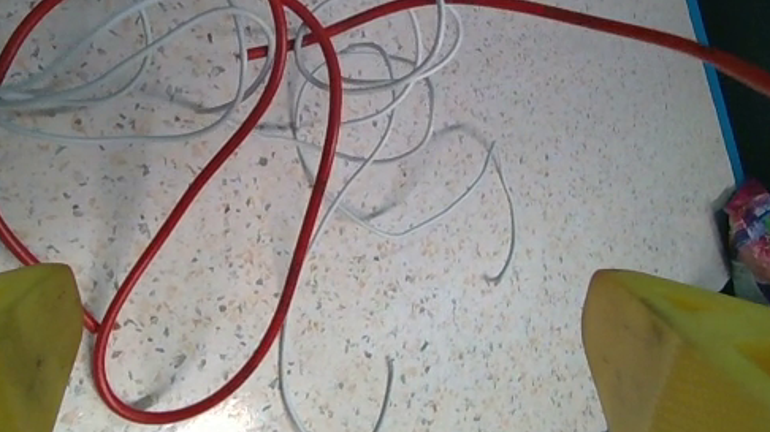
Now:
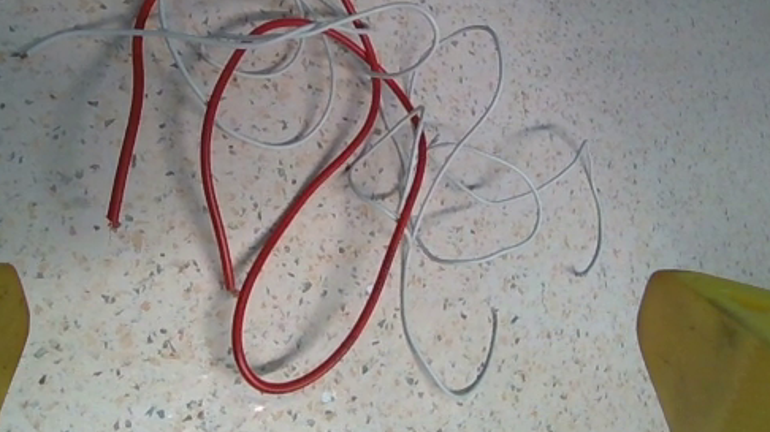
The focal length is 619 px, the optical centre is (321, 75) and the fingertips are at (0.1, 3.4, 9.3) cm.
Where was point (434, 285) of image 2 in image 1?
[334, 327]
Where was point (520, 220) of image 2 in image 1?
[428, 237]
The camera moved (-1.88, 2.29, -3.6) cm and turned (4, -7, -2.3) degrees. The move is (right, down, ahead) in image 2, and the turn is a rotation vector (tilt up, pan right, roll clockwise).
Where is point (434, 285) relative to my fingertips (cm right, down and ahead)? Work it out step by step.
In image 1: (334, 327)
Lens distortion: small
With the camera's turn undone = (334, 327) rotated by (-4, 7, 2.3) degrees = (400, 384)
Disparity in y = 384 − 285 = 99 px
Pixels from centre = 384 − 75 = 309 px
Depth = (focal length × move down − pixels from centre × move ahead) ÷ disparity = (619 × 2.29 − 309 × (-3.6)) ÷ 99 = (1417.51 − (-1112.4)) ÷ 99 = 2529.91 ÷ 99 = 25.6 cm
Right of the camera = (x − centre x) × depth ÷ focal length = (434 − 321) × 25.6 ÷ 619 = 4.7 cm
Down from the camera = (y − centre y) × depth ÷ focal length = (285 − 75) × 25.6 ÷ 619 = 8.7 cm
From the fingertips = (right, down, depth) − fingertips = (4.7, 8.7, 25.6) − (0.1, 3.4, 9.3) = (4.6, 5.3, 16.3) cm
Between the fingers? no
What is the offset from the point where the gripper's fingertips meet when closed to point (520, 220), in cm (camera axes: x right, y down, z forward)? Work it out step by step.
In image 1: (428, 237)
Lens distortion: small
With the camera's turn undone = (428, 237) rotated by (-4, 7, 2.3) degrees = (503, 296)
Disparity in y = 296 − 220 = 76 px
Pixels from centre = 296 − 75 = 221 px
Depth = (focal length × move down − pixels from centre × move ahead) ÷ disparity = (619 × 2.29 − 221 × (-3.6)) ÷ 76 = (1417.51 − (-795.6)) ÷ 76 = 2213.11 ÷ 76 = 29.1 cm
Right of the camera = (x − centre x) × depth ÷ focal length = (520 − 321) × 29.1 ÷ 619 = 9.4 cm
Down from the camera = (y − centre y) × depth ÷ focal length = (220 − 75) × 29.1 ÷ 619 = 6.8 cm
From the fingertips = (right, down, depth) − fingertips = (9.4, 6.8, 29.1) − (0.1, 3.4, 9.3) = (9.3, 3.4, 19.8) cm
Between the fingers? no
